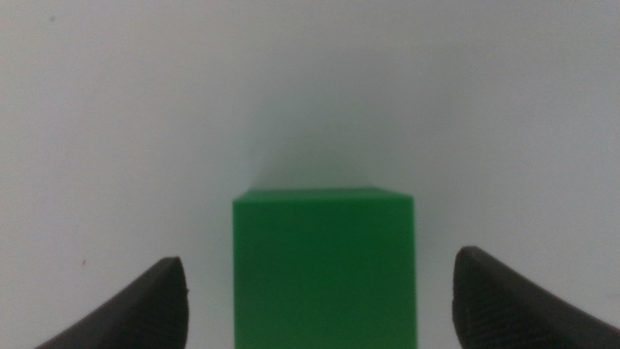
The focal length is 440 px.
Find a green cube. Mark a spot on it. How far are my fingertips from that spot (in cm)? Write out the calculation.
Where the fingertips would meet: at (324, 289), depth ≈ 11.9 cm
Green cube: at (325, 270), depth ≈ 13.4 cm
Ahead = object depth - fingertip depth = 13.4 - 11.9 = 1.5 cm
Right of the fingertips ≈ 0.1 cm
Down from the fingertips ≈ -0.2 cm
Straight-line distance = sqrt(ahead^2 + right^2 + down^2) = sqrt(1.5^2 + 0.1^2 + (-0.2)^2) = 1.5 cm
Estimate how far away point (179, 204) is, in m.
0.166
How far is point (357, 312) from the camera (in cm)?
13.5
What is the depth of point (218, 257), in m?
0.167
